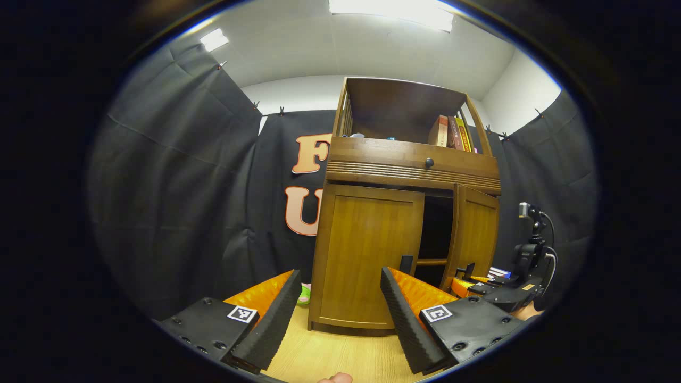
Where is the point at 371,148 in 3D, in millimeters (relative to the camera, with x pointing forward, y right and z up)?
(469, 91, 150)

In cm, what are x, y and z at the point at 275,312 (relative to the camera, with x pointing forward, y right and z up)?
(7.6, -4.0, -8.3)

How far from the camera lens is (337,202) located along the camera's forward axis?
455 mm

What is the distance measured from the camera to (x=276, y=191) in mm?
1058

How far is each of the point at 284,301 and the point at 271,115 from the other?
4.793ft

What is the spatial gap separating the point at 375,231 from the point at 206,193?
2.479 ft

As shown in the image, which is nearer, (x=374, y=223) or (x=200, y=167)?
(x=374, y=223)

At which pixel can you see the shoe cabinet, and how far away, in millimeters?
(404,159), 445 millimeters

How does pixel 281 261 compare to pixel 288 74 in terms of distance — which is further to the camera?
pixel 288 74

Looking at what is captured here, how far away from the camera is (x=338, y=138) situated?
499mm

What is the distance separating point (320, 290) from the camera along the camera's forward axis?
408 mm

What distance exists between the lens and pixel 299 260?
0.969 metres

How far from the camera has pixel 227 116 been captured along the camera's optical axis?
722 mm

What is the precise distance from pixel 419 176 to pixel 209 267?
3.366ft

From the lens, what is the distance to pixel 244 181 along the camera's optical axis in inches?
37.03

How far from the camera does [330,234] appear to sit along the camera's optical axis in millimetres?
437

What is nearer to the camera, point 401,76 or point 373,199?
point 373,199

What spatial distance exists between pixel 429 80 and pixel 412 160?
2364mm
